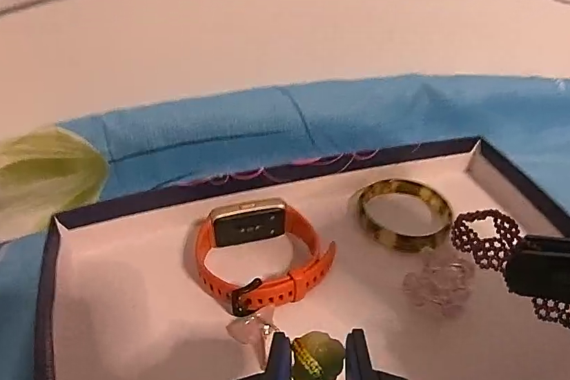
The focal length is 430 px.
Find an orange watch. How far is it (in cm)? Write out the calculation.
Pixel: (232, 225)
Edges: (209, 213), (304, 296)
Apparent size = sqrt((304 - 209)^2 + (296 - 213)^2) = 126 px
Actual size: about 6.7 cm
Distance from the camera = focal length * actual size / apparent size = 430 * 6.7 / 126 = 22.9 cm
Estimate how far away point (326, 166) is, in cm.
26.3
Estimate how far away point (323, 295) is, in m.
0.217
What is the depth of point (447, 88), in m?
0.349
